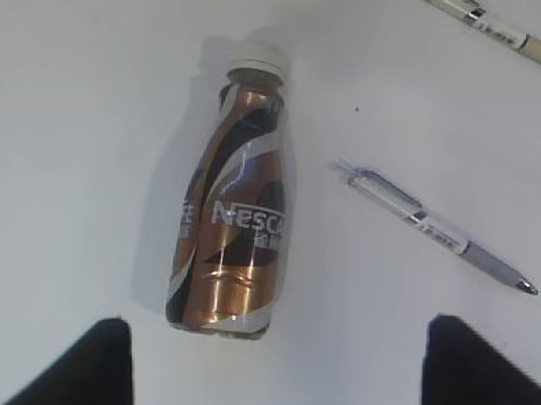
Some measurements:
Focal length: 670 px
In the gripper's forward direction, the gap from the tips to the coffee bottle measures 22 cm.
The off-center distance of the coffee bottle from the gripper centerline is 2 cm left.
